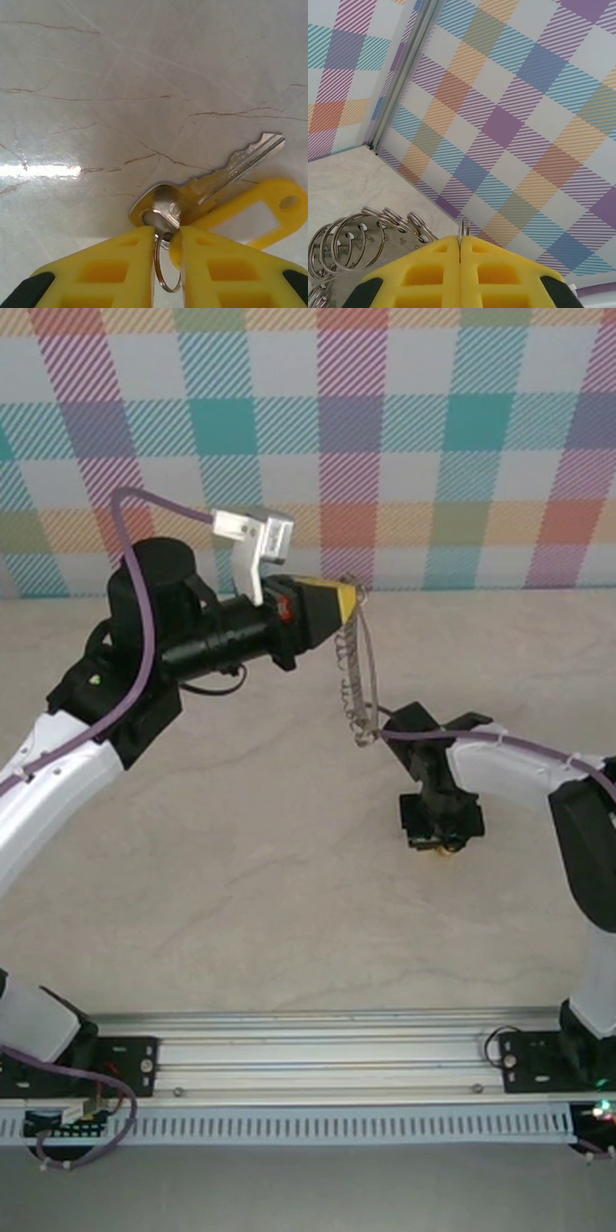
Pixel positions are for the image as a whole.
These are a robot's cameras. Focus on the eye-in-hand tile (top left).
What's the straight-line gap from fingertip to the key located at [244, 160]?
The key located at [244, 160] is 3.5 cm away.
